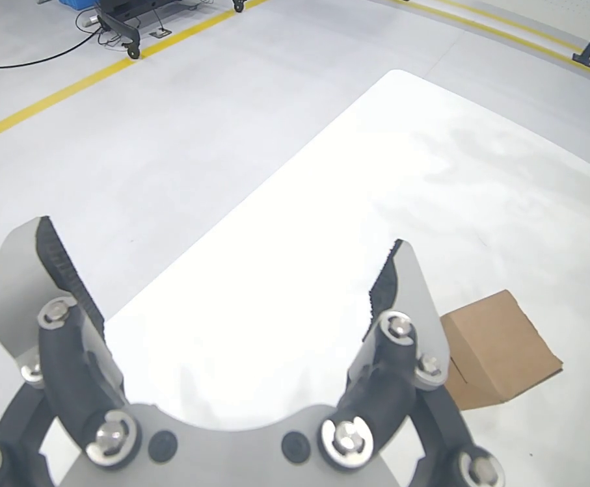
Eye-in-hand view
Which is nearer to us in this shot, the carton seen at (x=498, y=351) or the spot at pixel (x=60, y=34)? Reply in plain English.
Of the carton seen at (x=498, y=351) and the spot at pixel (x=60, y=34), the camera is closer to the carton seen at (x=498, y=351).

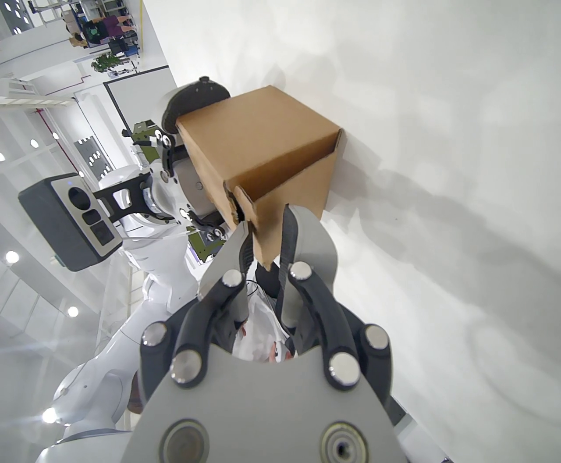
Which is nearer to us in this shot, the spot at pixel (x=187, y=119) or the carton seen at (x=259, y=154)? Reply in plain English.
Of the spot at pixel (x=187, y=119) and the carton seen at (x=259, y=154), the camera is closer to the carton seen at (x=259, y=154).

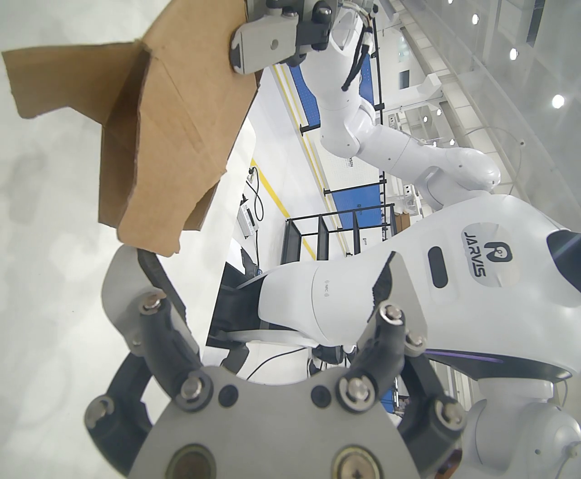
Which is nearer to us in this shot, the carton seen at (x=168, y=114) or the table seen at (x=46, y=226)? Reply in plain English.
Of the carton seen at (x=168, y=114) and the table seen at (x=46, y=226), the camera is closer to the carton.

